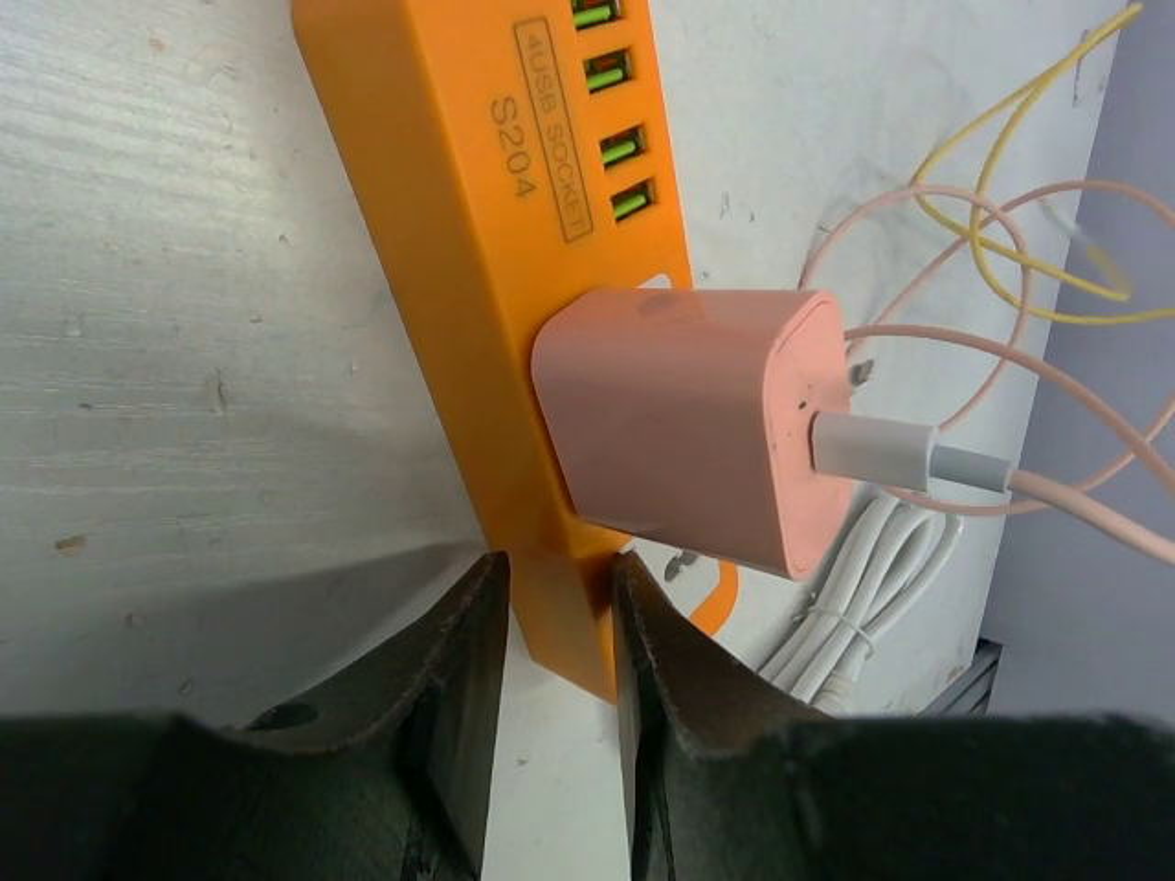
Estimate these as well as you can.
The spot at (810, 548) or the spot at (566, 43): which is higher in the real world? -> Of the spot at (810, 548) and the spot at (566, 43), the spot at (810, 548) is higher.
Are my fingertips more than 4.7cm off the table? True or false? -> false
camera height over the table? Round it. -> The lens's height over the table is 12cm.
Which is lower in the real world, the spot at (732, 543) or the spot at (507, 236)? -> The one that's lower is the spot at (507, 236).
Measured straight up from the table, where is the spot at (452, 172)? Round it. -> The spot at (452, 172) is 3cm above the table.
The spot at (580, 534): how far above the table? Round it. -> Relative to the table, the height of the spot at (580, 534) is 3cm.
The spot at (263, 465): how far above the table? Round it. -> Relative to the table, the height of the spot at (263, 465) is 0cm.
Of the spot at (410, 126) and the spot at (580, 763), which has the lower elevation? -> Of the spot at (410, 126) and the spot at (580, 763), the spot at (580, 763) is lower.
